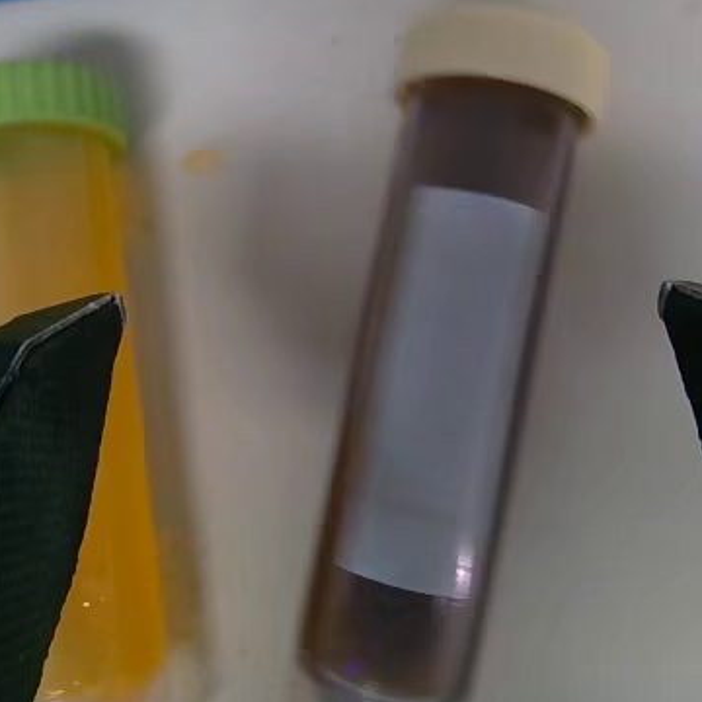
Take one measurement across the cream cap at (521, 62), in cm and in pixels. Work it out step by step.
Real size ≈ 3.7 cm
Edges: (405, 44), (609, 76)
Size in pixels = √((609 − 405)² + (76 − 44)²) = 206 px
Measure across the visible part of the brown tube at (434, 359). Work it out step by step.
Real size ≈ 2.7 cm
Edges: (359, 346), (526, 376)
Size in pixels = √((526 − 359)² + (376 − 346)²) = 170 px
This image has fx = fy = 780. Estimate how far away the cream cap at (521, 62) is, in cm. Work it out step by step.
Depth = focal length × real size / size in pixels = 780 × 3.7 / 206 = 14.0 cm
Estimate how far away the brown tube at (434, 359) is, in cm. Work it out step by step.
Depth = focal length × real size / size in pixels = 780 × 2.7 / 170 = 12.4 cm
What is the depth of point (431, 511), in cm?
11.5
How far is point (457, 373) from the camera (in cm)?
11.7
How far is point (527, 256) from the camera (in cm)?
12.2
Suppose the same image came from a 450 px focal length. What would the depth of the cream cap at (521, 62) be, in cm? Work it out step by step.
Depth = focal length × real size / size in pixels = 450 × 3.7 / 206 = 8.1 cm
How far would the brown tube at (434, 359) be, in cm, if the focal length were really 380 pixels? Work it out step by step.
Depth = focal length × real size / size in pixels = 380 × 2.7 / 170 = 6.0 cm
